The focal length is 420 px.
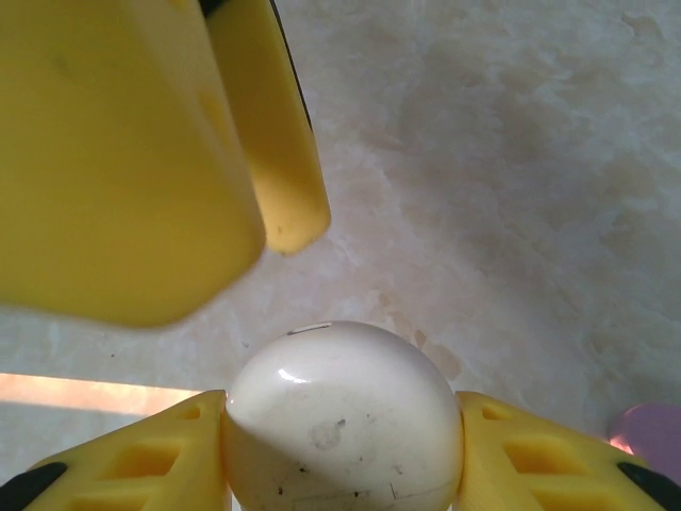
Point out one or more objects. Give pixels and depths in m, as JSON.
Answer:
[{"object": "white charging case", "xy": [341, 414], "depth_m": 0.075}]

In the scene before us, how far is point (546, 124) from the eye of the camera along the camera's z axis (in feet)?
1.183

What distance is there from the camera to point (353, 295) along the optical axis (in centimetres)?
30.4

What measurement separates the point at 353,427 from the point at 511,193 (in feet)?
0.987

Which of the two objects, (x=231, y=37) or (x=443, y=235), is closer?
(x=231, y=37)

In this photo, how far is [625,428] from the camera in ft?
0.766

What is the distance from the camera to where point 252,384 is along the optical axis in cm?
8.0

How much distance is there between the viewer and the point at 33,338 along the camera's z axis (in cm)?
30.7

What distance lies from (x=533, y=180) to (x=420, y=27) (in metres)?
0.213

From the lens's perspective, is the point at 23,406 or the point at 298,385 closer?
the point at 298,385

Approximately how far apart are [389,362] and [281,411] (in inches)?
0.86

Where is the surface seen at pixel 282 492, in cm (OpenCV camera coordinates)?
(-1.1, 4.4, 7.9)

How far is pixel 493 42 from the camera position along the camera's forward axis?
1.351 ft

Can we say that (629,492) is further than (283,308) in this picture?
No

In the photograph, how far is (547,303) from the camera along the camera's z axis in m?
0.290

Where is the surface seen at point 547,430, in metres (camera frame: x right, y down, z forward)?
(0.036, 0.029, 0.072)

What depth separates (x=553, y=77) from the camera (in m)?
0.385

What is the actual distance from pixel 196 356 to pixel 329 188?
165 mm
